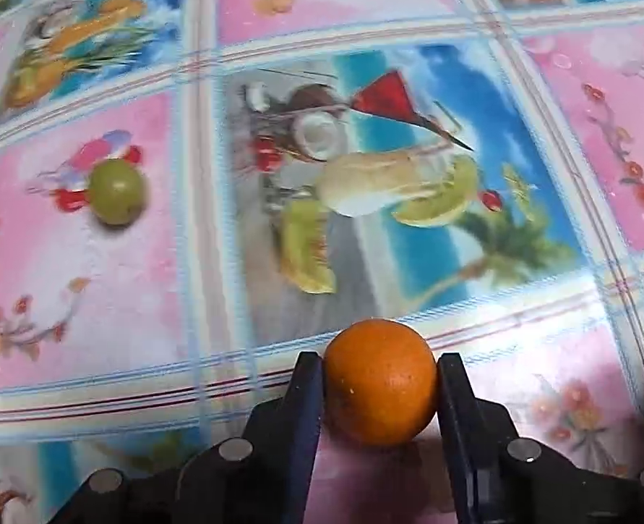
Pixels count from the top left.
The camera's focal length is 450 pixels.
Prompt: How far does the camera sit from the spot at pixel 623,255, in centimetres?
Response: 14.7 centimetres

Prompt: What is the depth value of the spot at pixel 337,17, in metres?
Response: 0.202 metres

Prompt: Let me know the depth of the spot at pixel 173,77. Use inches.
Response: 7.6 inches

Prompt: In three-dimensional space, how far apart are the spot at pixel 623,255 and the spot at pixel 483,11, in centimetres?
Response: 14.6 centimetres

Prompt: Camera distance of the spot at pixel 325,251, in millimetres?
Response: 157 millimetres

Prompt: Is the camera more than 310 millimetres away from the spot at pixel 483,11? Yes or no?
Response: No

